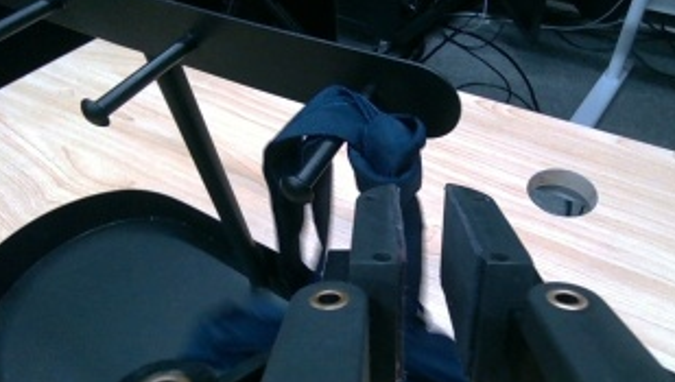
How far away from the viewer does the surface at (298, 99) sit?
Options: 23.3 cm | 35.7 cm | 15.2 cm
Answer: 15.2 cm
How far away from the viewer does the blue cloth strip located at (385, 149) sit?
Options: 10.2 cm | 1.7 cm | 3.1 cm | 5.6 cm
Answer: 10.2 cm
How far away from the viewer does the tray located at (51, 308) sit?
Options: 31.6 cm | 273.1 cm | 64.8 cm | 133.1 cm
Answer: 31.6 cm
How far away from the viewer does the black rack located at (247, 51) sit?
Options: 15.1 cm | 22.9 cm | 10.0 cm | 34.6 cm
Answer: 15.1 cm
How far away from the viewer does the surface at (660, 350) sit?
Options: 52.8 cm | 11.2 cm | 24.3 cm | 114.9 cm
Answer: 24.3 cm
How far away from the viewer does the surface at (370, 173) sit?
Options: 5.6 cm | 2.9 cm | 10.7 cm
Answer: 10.7 cm
